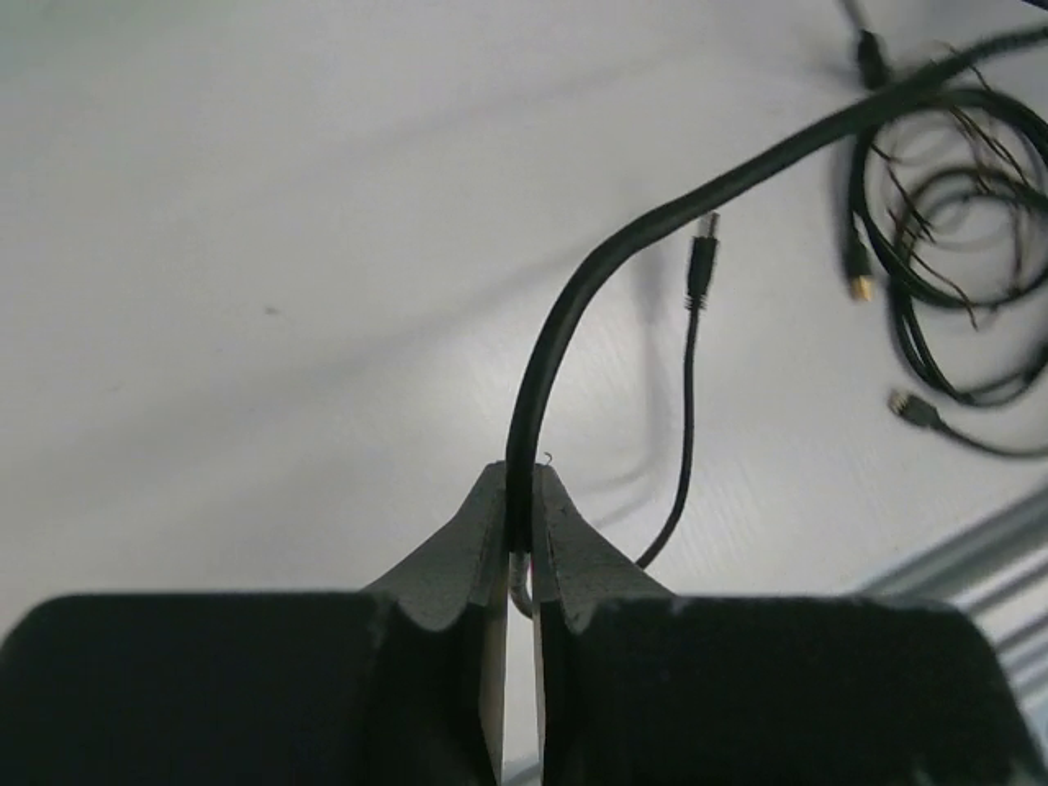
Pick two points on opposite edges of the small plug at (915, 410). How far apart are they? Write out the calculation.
Actual size ≈ 3.3 cm
Edge pixels: (892, 396), (939, 425)
Size in pixels = sqrt((939 - 892)^2 + (425 - 396)^2) = 55 px
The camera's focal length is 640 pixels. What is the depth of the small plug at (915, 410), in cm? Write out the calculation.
Distance from the camera = focal length * actual size / size in pixels = 640 * 3.3 / 55 = 38.4 cm
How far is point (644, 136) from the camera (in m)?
0.353
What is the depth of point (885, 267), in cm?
36.9
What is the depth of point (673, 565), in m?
0.364
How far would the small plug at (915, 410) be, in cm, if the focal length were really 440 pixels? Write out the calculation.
Distance from the camera = focal length * actual size / size in pixels = 440 * 3.3 / 55 = 26.4 cm
